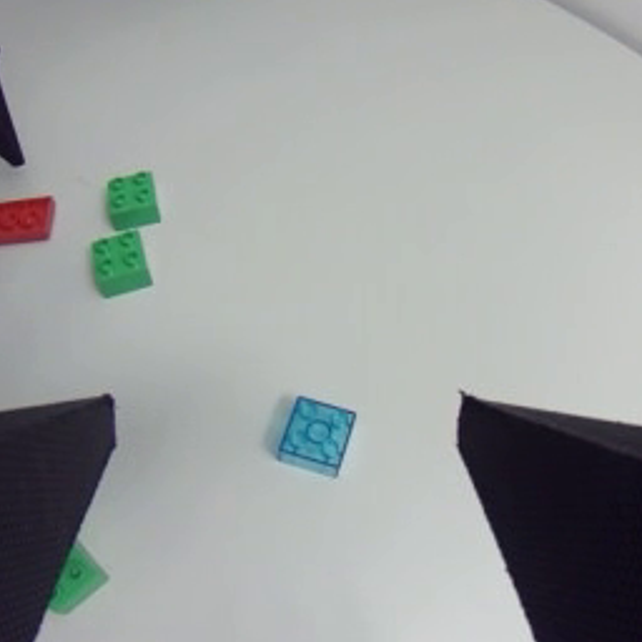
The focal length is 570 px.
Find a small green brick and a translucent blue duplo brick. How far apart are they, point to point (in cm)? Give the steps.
Small green brick: at (119, 252), depth ~ 33.4 cm
Translucent blue duplo brick: at (319, 430), depth ~ 27.1 cm
Difference in the image plane ~ 14.7 cm
Depth difference = 33.4 - 27.1 = 6.3 cm
Straight-line distance = sqrt(difference in the image plane**2 + depth difference**2) = sqrt(14.7**2 + 6.3**2) = 16.0 cm
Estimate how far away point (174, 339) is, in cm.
32.1
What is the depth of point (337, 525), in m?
0.260
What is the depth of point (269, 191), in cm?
38.8
